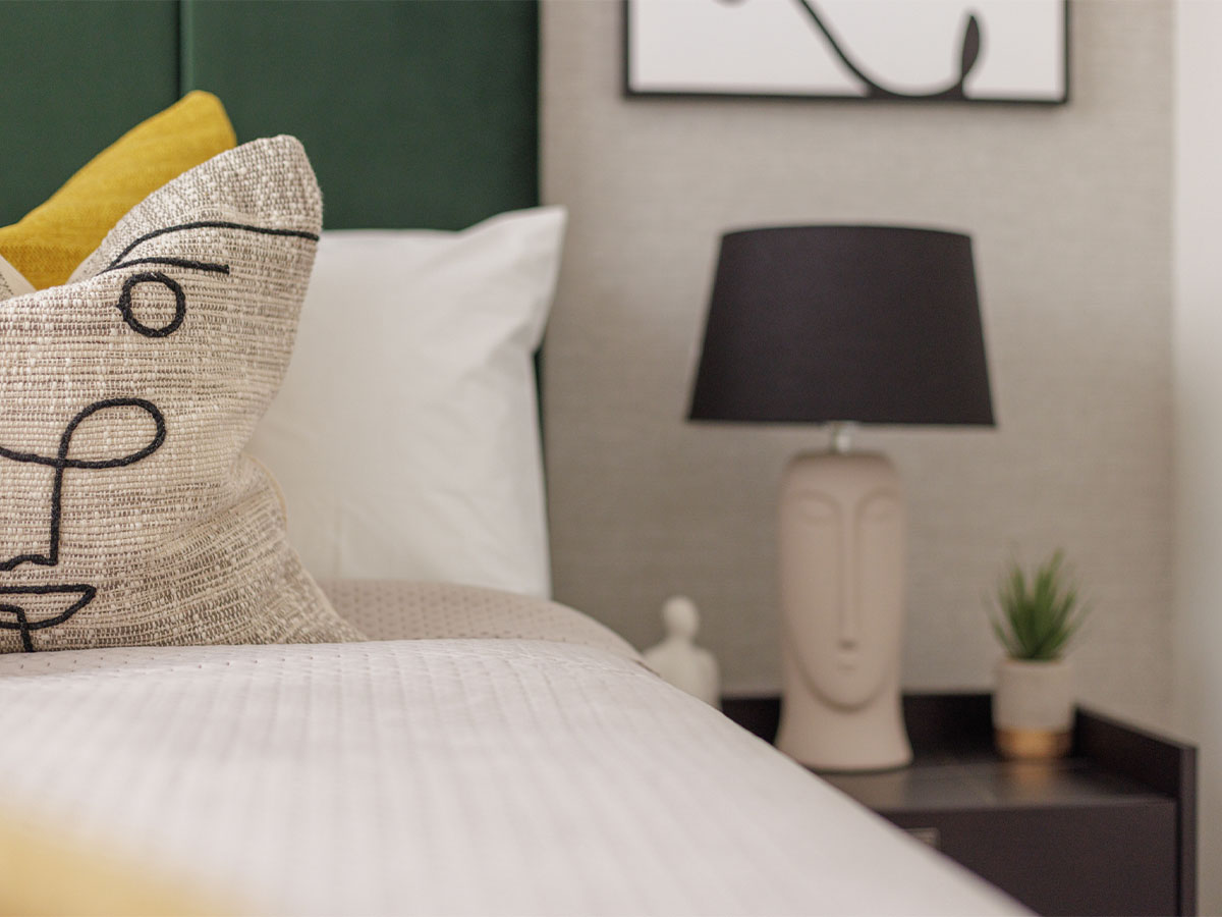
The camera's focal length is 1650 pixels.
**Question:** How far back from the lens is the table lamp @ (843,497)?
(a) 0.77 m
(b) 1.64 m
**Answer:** b

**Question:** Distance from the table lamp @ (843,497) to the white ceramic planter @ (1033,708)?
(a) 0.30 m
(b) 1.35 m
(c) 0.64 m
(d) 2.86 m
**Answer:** a

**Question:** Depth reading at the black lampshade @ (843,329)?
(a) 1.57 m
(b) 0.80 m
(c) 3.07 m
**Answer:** a

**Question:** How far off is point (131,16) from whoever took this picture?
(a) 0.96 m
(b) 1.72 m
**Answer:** b

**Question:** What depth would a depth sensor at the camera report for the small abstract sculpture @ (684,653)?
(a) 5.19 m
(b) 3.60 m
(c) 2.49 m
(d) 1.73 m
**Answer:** d

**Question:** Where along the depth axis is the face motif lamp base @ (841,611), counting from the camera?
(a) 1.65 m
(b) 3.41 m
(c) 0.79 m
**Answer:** a

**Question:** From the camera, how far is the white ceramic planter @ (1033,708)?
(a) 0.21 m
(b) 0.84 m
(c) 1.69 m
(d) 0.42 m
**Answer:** c

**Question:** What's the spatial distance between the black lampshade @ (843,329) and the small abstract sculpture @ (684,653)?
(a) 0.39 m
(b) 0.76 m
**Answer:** a

